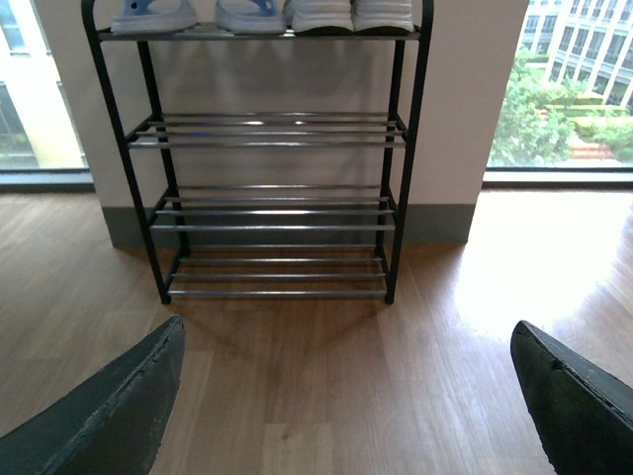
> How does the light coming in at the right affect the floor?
It makes a bright, washed-out glare on the floor near the right-hand window.
> Identify the one closer to the camera: the pale blue rubber slides near (176, 18) or the spot at (325, 267).
The pale blue rubber slides near (176, 18).
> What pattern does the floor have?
The floor has a brown wood-plank look with faint seams and grain.
> How far away does the spot at (245, 272) sit from the point where this was shot?
101.0 centimeters.
> Give me the range from the camera to the spot at (500, 321).
86.8 centimeters.
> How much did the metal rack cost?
The photo can't show its price.
